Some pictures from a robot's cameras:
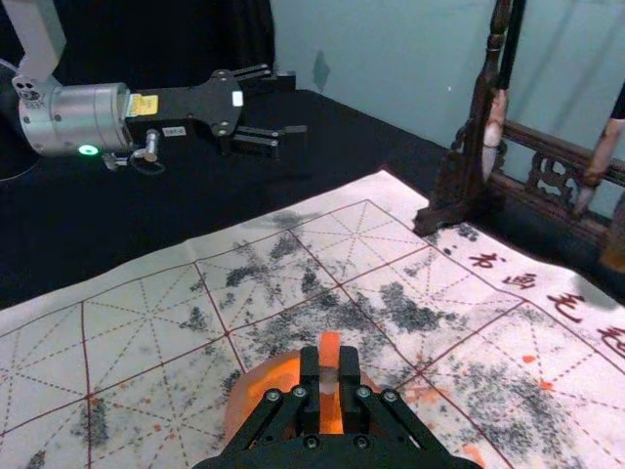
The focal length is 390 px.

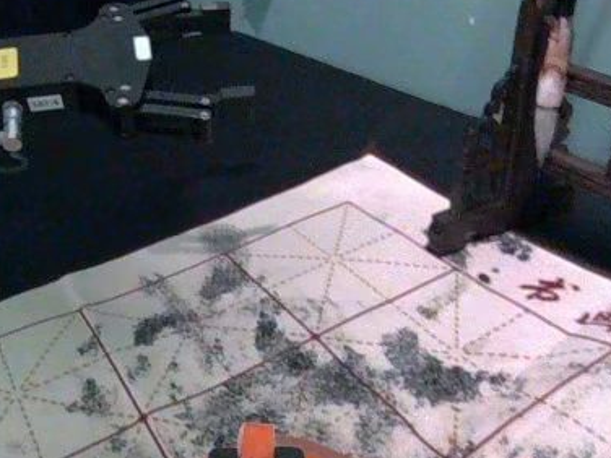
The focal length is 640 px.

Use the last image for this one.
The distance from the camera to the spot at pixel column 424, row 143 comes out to 51.5 centimeters.
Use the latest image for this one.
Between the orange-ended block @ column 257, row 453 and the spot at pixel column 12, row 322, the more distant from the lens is the spot at pixel column 12, row 322.
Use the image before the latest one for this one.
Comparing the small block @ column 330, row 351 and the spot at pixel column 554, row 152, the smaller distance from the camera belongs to the small block @ column 330, row 351.
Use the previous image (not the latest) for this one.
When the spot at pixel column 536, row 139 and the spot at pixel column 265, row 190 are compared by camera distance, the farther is the spot at pixel column 265, row 190.
